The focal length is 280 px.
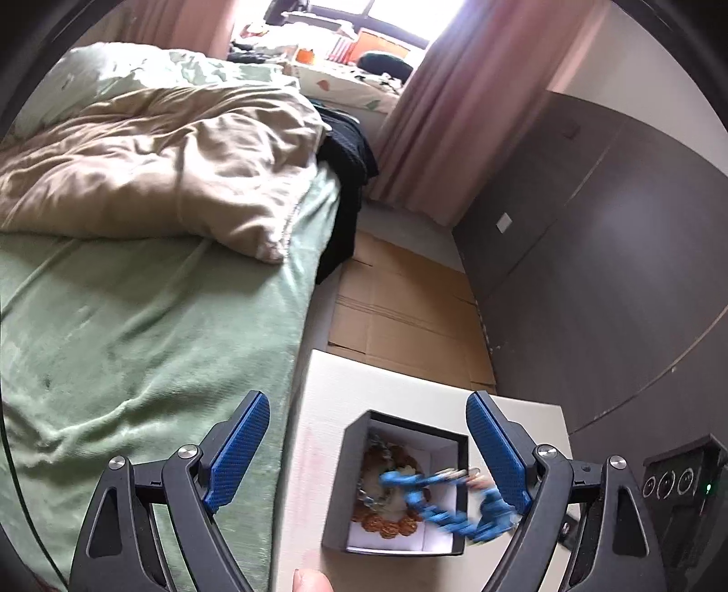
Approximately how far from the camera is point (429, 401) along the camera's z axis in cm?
31.1

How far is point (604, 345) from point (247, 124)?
104.1 centimetres

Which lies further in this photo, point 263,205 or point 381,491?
point 263,205

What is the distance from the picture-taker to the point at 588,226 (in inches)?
28.63

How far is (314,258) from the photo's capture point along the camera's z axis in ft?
1.35

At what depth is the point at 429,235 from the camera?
158.3 cm

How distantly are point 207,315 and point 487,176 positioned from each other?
161.6cm

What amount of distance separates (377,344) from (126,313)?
0.78m

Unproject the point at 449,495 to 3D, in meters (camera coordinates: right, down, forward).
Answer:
(0.075, 0.161, 0.207)

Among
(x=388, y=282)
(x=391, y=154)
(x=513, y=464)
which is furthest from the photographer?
(x=391, y=154)

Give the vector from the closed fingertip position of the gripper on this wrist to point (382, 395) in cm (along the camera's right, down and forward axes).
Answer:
(1.8, 5.0, 16.3)

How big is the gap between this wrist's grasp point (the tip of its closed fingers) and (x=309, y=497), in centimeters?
14.5

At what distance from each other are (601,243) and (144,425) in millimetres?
1143

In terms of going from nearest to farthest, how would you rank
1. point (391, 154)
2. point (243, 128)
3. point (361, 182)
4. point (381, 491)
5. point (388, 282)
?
point (381, 491) → point (243, 128) → point (361, 182) → point (388, 282) → point (391, 154)

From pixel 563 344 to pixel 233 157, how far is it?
3.314 ft

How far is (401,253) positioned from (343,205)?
61.4 cm

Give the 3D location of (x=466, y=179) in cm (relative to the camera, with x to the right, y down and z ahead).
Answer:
(56.5, -77.1, 136.7)

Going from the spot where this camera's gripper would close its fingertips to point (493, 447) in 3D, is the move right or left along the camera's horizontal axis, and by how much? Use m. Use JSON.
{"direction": "right", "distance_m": 0.046}

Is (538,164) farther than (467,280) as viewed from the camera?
No

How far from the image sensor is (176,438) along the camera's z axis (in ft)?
0.59

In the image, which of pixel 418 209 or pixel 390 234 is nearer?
pixel 390 234

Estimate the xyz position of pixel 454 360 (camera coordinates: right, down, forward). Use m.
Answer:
(0.333, 0.166, 1.014)

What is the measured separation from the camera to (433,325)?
109.2 centimetres

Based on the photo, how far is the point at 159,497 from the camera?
0.05m

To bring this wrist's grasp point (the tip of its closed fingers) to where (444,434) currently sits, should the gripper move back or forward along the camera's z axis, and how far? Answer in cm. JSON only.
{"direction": "forward", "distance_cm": 9.9}

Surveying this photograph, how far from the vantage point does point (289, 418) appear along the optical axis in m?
0.27

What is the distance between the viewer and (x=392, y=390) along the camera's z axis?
0.30 m
